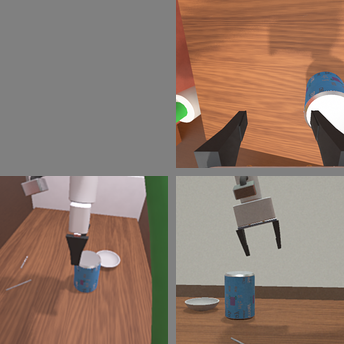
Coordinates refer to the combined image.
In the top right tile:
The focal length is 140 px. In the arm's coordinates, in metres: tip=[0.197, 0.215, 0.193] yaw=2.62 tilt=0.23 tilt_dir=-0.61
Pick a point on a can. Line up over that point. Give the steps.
Can: at (331, 101)
Spot straight below the gripper: (295, 75)
Offset right in the image ≈ 0.060 m
Offset up in the image ≈ -0.002 m
Image right, in the arm's axes = (cos(yaw), sin(yaw)) = (cos(2.62), sin(2.62)) = (-0.867, 0.498)
Image up, in the arm's axes = (-sin(yaw), cos(yaw)) = (-0.498, -0.867)
Move = offset right × image right + offset up × image up = 0.060 × (-0.867, 0.498) + (-0.002) × (-0.498, -0.867) = (-0.051, 0.032) m
New position = tip + move = (0.197, 0.215) + (-0.051, 0.032) = (0.146, 0.247) m
Length of the move = √((-0.051)² + 0.032²) = 0.060 m
Already lined up (within 0.02 m)? 0.060 ≥ 0.02, so no
